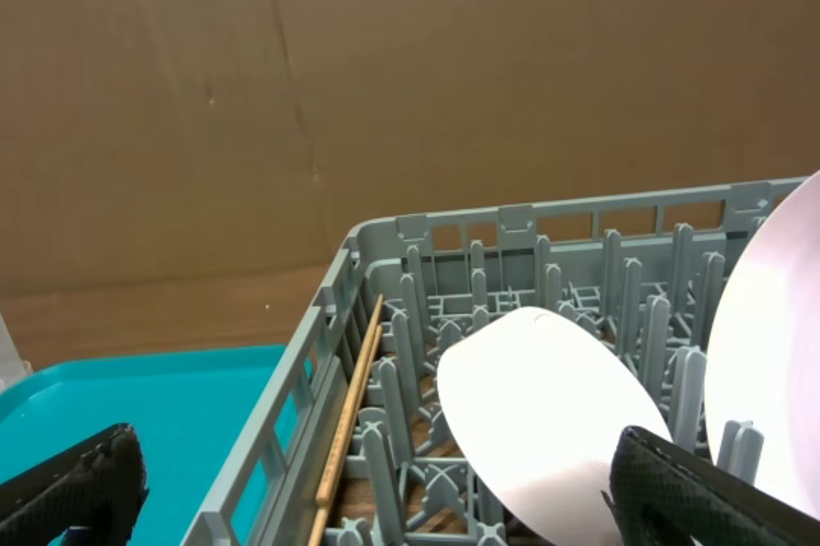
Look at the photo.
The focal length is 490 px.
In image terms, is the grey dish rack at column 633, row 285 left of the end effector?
No
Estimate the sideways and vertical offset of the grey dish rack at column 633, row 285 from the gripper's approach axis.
Right 7 inches; down 3 inches
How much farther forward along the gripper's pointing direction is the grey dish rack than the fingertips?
Around 10 inches
